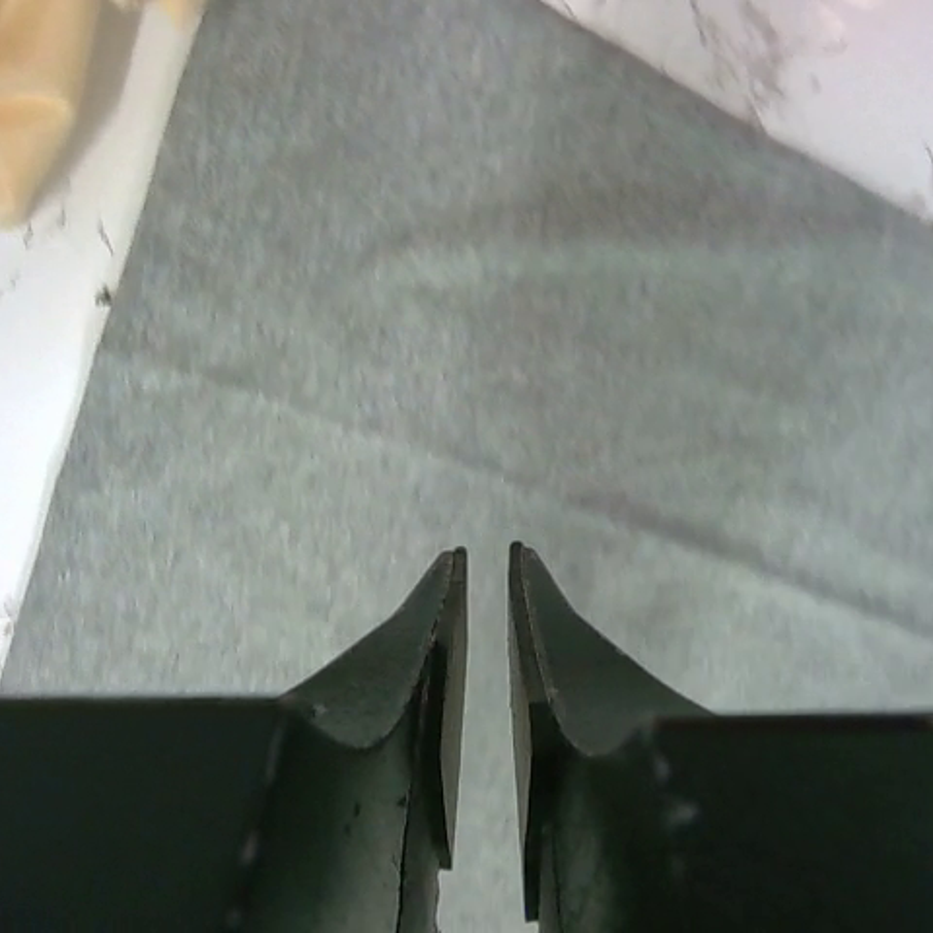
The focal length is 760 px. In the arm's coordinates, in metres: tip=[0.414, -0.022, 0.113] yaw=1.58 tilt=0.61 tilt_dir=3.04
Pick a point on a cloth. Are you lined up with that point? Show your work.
Cloth: at (467, 286)
Spot straight below the gripper: (463, 442)
Error right in the picture ≈ 0.001 m
Error up in the picture ≈ 0.049 m
Picture right, in the arm's axes = (cos(yaw), sin(yaw)) = (cos(1.58), sin(1.58)) = (-0.009, 1.000)
Picture up, in the arm's axes = (-sin(yaw), cos(yaw)) = (-1.000, -0.009)
Move = error right * picture right + error up * picture up = 0.001 * (-0.009, 1.000) + 0.049 * (-1.000, -0.009) = (-0.049, 0.001) m
Goal = tip + move = (0.414, -0.022) + (-0.049, 0.001) = (0.365, -0.021) m
Length of the move = sqrt((-0.049)^2 + 0.001^2) = 0.049 m
Lined up (within 0.02 m)? 0.049 >= 0.02, so no
